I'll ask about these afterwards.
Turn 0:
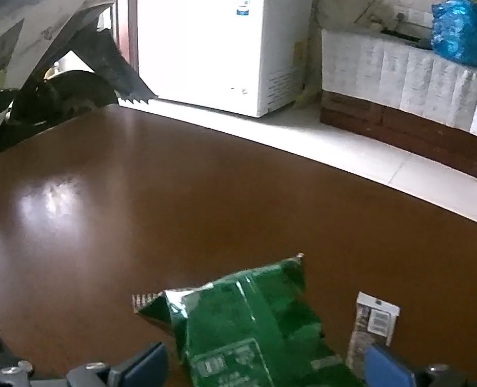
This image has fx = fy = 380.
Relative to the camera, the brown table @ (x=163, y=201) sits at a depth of 39.0 cm.
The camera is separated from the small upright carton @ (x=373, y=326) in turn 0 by 23.5 cm.
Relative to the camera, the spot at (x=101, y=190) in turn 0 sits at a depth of 41.0 cm.
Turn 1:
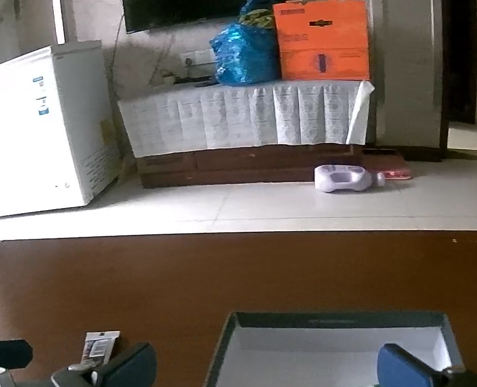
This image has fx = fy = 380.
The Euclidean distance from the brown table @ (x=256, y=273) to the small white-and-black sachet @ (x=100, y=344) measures 17.6 cm.
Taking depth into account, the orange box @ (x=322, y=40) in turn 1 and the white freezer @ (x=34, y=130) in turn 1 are 140.6 cm apart.
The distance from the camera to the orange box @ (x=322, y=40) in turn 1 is 152.2 cm.
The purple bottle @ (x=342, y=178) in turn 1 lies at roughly 161.6 cm from the camera.
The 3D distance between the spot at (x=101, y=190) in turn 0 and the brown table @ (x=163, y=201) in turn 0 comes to 8.0 cm.
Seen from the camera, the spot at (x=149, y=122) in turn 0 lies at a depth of 59.5 cm.
